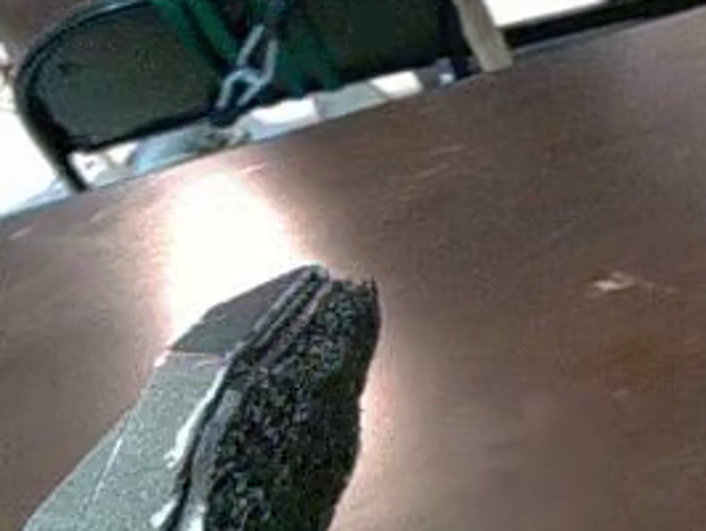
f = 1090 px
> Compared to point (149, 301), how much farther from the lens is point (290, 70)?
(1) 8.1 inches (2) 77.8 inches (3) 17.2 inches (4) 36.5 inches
3
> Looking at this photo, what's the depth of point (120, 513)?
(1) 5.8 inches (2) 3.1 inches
2
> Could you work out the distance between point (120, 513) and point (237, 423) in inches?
0.4 inches
